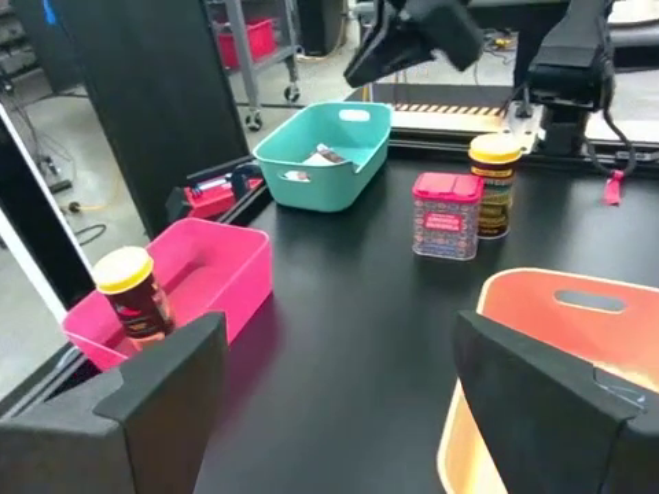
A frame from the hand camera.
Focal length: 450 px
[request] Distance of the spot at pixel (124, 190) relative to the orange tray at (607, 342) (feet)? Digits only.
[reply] 9.2
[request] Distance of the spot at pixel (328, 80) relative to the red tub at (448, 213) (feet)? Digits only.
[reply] 12.0
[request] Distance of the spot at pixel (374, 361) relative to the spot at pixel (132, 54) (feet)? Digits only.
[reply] 5.1
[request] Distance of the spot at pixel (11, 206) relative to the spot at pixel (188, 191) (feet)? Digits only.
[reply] 2.0
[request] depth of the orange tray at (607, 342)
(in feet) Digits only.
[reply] 1.2
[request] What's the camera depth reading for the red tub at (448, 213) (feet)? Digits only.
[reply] 1.5
